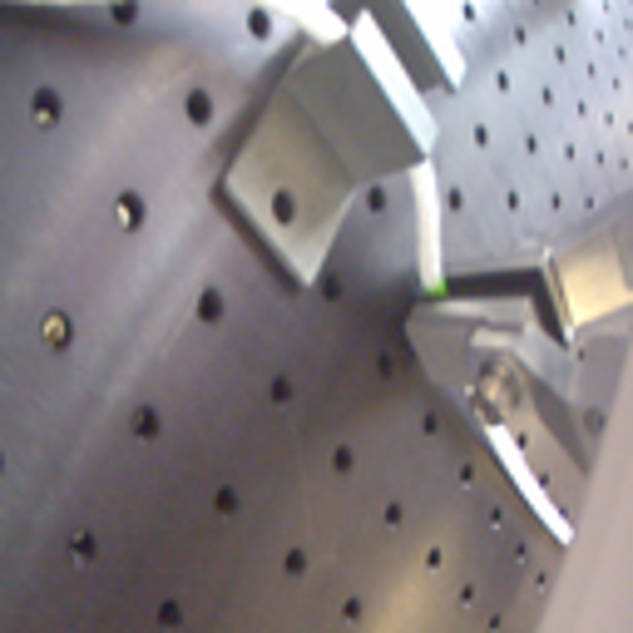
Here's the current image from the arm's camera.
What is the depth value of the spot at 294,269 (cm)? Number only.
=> 12.4
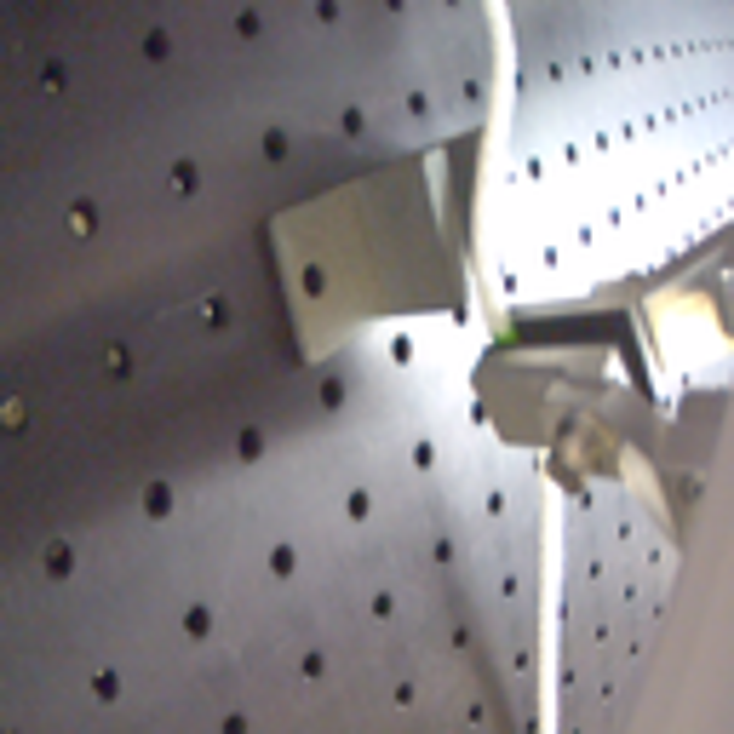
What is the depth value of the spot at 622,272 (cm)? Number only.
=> 23.7
